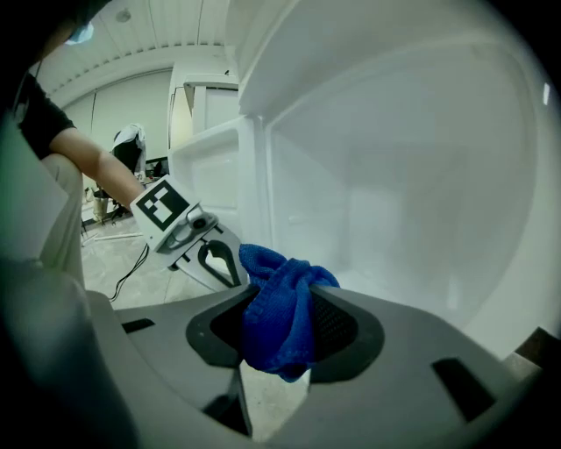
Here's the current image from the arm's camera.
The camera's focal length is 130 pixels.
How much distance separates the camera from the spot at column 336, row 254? 29.1 cm
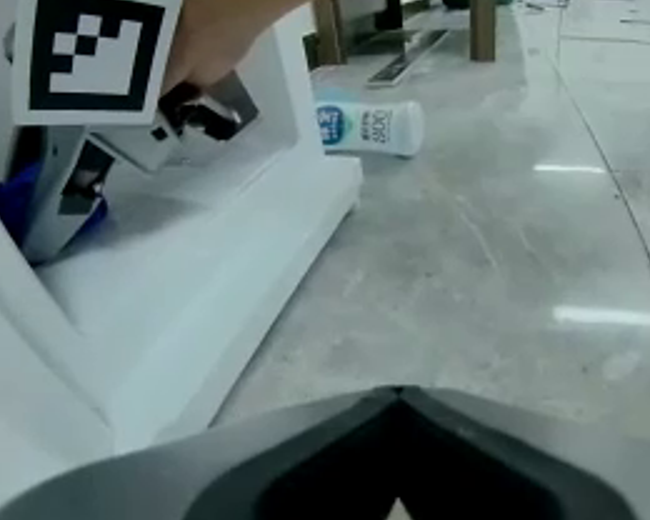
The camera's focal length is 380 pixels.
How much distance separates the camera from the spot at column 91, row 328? 19.0 cm
